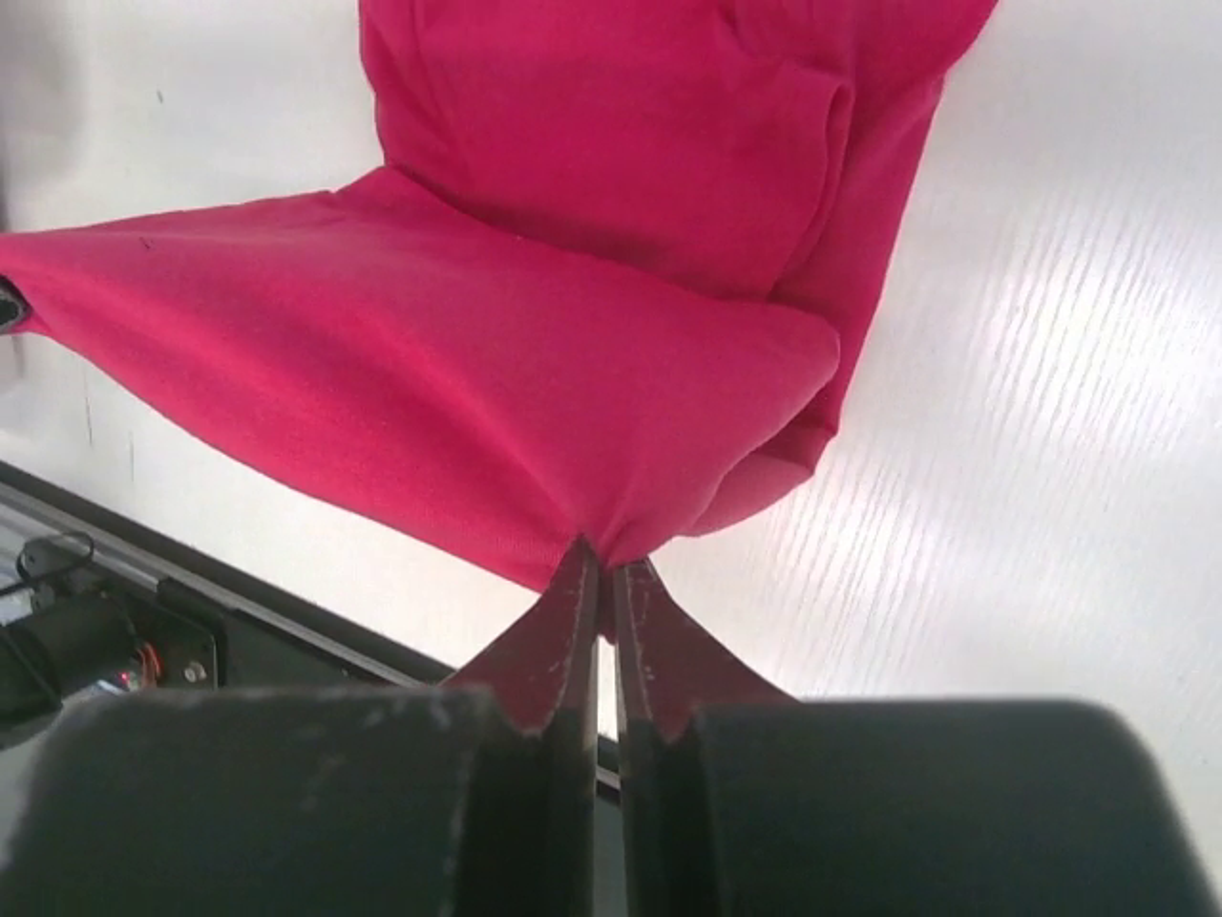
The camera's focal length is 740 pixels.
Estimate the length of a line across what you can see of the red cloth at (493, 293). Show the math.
True size ≈ 28.0 cm
Edges: (23, 293), (879, 293)
Size in the image = 879 - 23 = 856 px
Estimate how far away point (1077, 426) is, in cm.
27.6
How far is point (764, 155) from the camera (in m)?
0.272
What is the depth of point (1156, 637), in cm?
28.3
